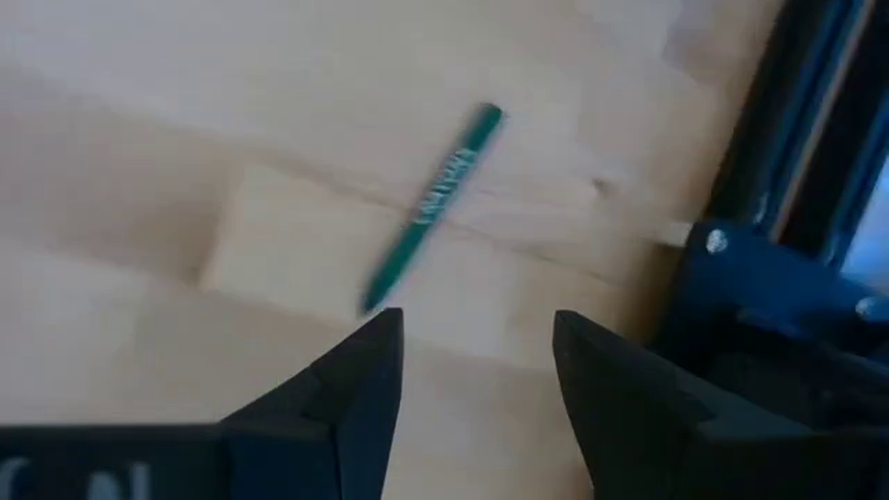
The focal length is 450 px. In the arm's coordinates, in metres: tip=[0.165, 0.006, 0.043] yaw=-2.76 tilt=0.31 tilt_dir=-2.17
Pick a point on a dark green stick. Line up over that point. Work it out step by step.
Dark green stick: at (432, 209)
Spot straight below the gripper: (426, 267)
Gap right in the image ≈ 0.002 m
Gap up in the image ≈ 0.022 m
Image right, in the arm's axes = (cos(yaw), sin(yaw)) = (cos(-2.76), sin(-2.76)) = (-0.928, -0.372)
Image up, in the arm's axes = (-sin(yaw), cos(yaw)) = (0.372, -0.928)
Move = gap right · image right + gap up · image up = 0.002 · (-0.928, -0.372) + 0.022 · (0.372, -0.928) = (0.006, -0.021) m
Target = tip + move = (0.165, 0.006) + (0.006, -0.021) = (0.171, -0.015) m
Length of the move = √(0.006² + (-0.021)²) = 0.022 m
Already lined up (within 0.02 m)? 0.022 ≥ 0.02, so no
